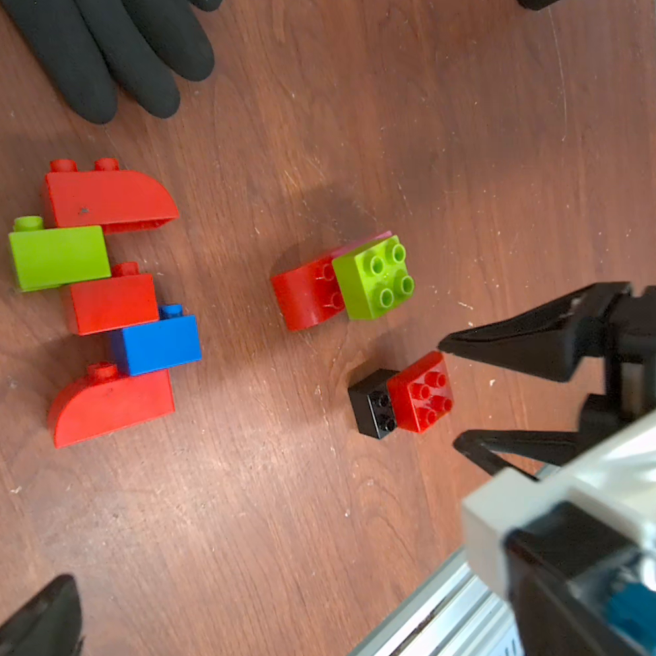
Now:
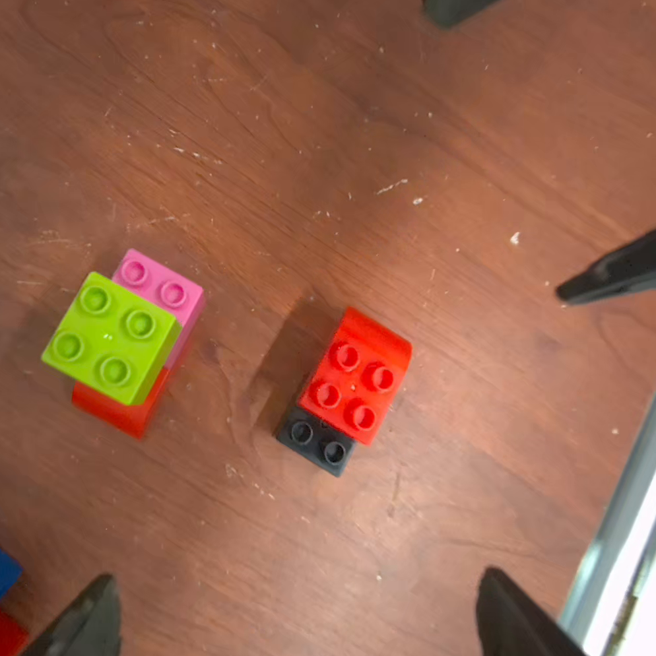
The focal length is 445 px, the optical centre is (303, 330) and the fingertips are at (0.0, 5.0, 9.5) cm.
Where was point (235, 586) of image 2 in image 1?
[281, 462]
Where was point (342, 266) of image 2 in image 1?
[426, 324]
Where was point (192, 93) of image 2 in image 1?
[421, 163]
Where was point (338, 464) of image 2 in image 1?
[382, 434]
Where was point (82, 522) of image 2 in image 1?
[228, 352]
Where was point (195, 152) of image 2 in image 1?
[404, 196]
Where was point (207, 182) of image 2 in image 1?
[400, 217]
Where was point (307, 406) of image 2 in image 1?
[395, 389]
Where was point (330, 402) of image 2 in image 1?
[417, 399]
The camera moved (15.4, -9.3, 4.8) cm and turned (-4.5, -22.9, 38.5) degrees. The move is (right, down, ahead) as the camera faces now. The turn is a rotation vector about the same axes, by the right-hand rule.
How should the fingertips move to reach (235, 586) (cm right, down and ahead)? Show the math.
Match in image 1: (281, 462)
Lens distortion: small
With the camera's turn undone = (281, 462) rotated by (4.5, 22.9, -38.5) degrees = (536, 360)
Parallax in x = 536 − 235 = 301 px
Pixels from centre = 536 − 303 = 233 px
Depth = (focal length × move right − pixels from centre × move ahead) / parallax = (445 × 15.4 − 233 × 4.8) / 301 = (6853 − 1118.4) / 301 = 5734.6 / 301 = 19.1 cm
Right of the camera ≈ -2.9 cm
Down from the camera ≈ 10.3 cm
Offset = (right, down, depth) − fingertips = (-2.9, 10.3, 19.1) − (0.0, 5.0, 9.5) = (-2.9, 5.3, 9.6) cm
Between the fingers? no
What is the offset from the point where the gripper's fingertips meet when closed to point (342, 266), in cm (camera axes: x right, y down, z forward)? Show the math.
Match in image 1: (426, 324)
Lens distortion: small
With the camera's turn undone = (426, 324) rotated by (4.5, 22.9, -38.5) degrees = (588, 127)
Parallax in x = 588 − 342 = 246 px
Pixels from centre = 588 − 303 = 285 px
Depth = (focal length × move right − pixels from centre × move ahead) / parallax = (445 × 15.4 − 285 × 4.8) / 246 = (6853 − 1368) / 246 = 5485 / 246 = 22.3 cm
Right of the camera ≈ 1.9 cm
Down from the camera ≈ -3.0 cm
Offset = (right, down, depth) − fingertips = (1.9, -3.0, 22.3) − (0.0, 5.0, 9.5) = (1.9, -8.0, 12.8) cm
Between the fingers? no
